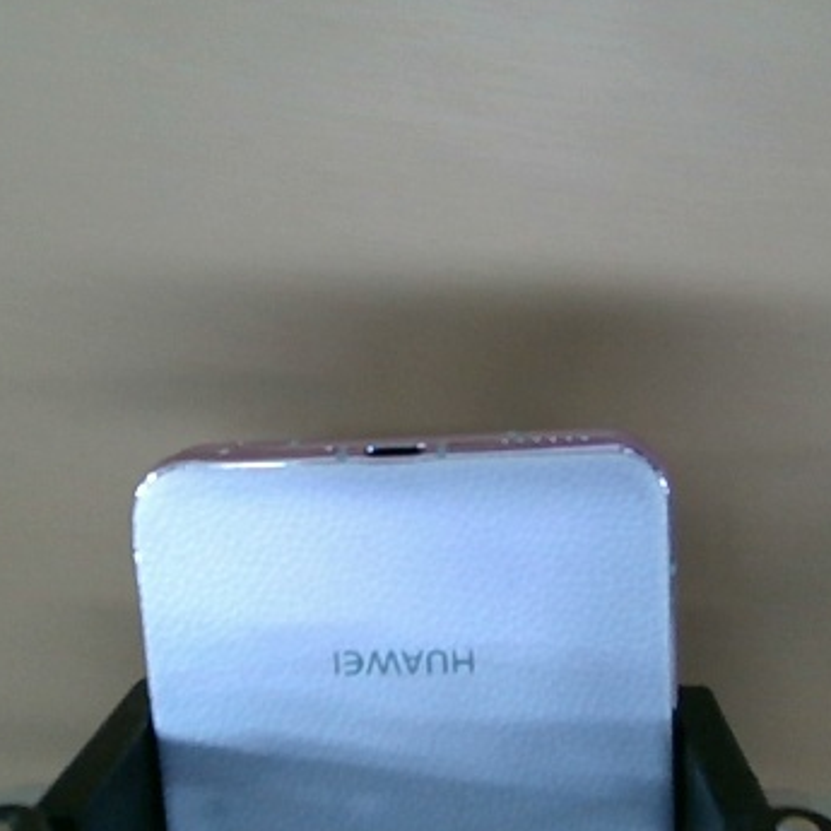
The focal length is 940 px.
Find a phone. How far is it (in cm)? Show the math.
Pixel: (408, 639)
Endpoints: (151, 696), (675, 678)
Apparent size = √((675 − 151)² + (696 − 678)²) = 524 px
Physical size ≈ 7.2 cm
Depth = focal length × physical size ÷ apparent size = 940 × 7.2 ÷ 524 = 12.9 cm
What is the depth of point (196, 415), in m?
0.20
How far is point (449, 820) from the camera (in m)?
0.13
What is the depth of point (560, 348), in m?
0.19
